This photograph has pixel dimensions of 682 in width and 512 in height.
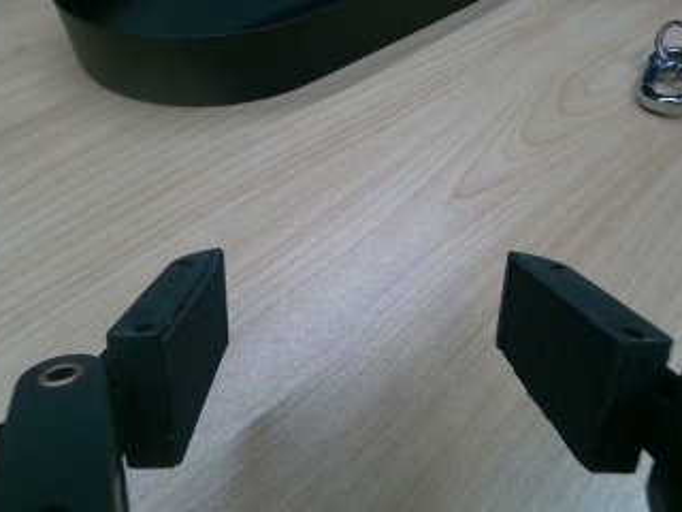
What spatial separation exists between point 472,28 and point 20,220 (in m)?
0.234

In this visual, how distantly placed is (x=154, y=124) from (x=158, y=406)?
158 mm

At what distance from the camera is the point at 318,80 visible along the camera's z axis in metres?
0.217

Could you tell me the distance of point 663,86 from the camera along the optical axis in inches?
8.56

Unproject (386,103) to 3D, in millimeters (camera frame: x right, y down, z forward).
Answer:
(20, -68, 206)

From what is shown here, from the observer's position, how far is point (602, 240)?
15.9 centimetres

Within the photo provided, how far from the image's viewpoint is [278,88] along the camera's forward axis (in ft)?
0.677

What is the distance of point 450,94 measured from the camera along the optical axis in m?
0.211

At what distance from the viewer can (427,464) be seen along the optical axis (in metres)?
0.113

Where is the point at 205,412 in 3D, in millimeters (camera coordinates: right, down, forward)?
(-35, 41, 119)

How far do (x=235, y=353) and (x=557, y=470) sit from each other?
0.285 ft

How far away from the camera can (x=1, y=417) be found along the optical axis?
0.116m

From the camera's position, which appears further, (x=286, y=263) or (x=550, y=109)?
(x=550, y=109)

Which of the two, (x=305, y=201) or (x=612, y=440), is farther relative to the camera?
(x=305, y=201)

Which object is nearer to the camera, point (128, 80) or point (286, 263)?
point (286, 263)

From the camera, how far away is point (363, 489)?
0.109m

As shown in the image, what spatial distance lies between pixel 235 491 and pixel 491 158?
0.482 ft

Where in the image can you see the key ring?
(674, 69)
